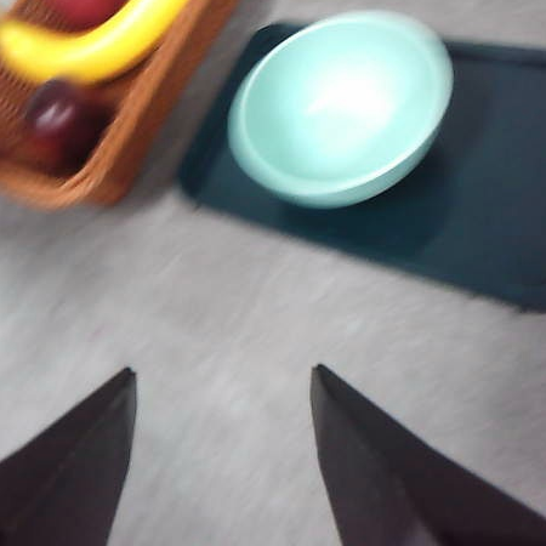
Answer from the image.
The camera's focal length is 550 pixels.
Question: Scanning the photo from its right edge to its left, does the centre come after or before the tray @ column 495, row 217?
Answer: after

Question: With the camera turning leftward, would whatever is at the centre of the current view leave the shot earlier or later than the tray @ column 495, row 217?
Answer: later

